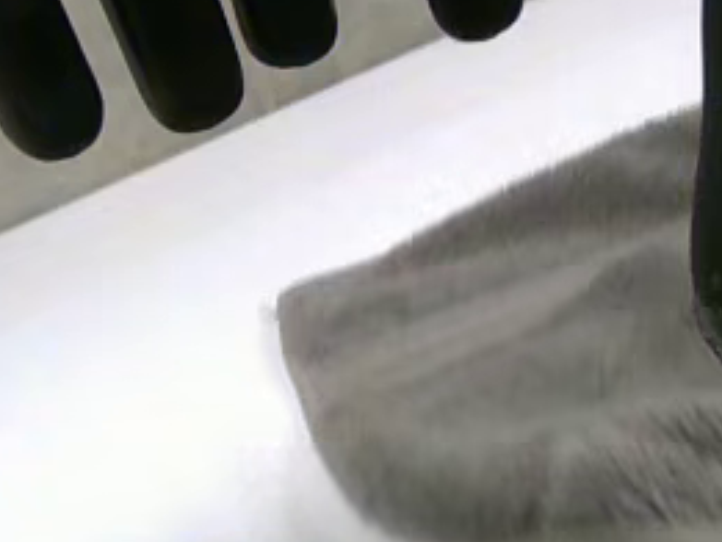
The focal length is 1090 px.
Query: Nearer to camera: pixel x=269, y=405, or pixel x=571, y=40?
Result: pixel x=269, y=405
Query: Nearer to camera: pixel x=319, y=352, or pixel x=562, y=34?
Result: pixel x=319, y=352
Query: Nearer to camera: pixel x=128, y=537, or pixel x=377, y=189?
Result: pixel x=128, y=537
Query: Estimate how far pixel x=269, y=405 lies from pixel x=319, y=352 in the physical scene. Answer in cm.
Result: 3.0
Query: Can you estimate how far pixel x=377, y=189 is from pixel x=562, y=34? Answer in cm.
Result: 20.3
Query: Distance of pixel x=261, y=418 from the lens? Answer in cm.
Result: 40.8
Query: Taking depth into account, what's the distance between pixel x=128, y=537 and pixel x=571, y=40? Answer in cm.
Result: 43.5
